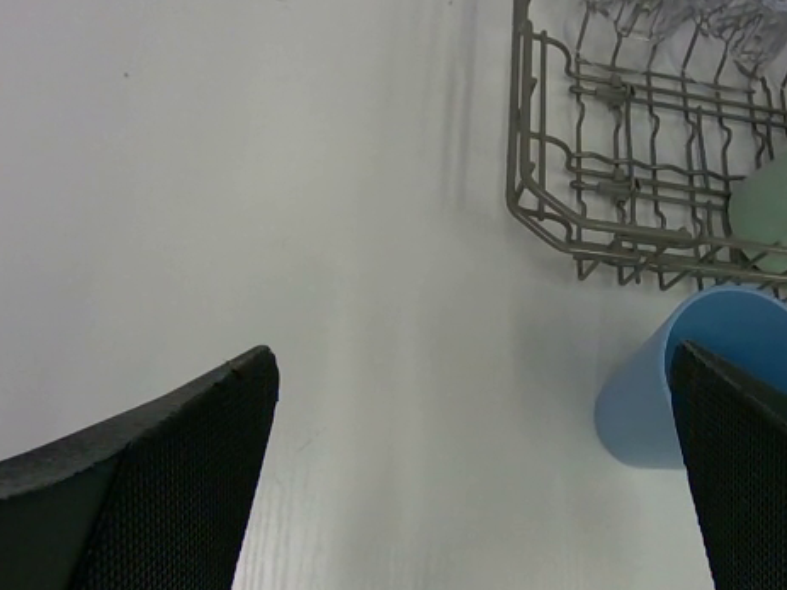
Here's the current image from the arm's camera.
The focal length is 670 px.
Of the gripper's right or left sides in the wrist camera view, which one has the blue cup at pixel (735, 322)?
right
Starting from the centre of the picture, which direction leads away from the blue cup at pixel (735, 322), left or right?
left
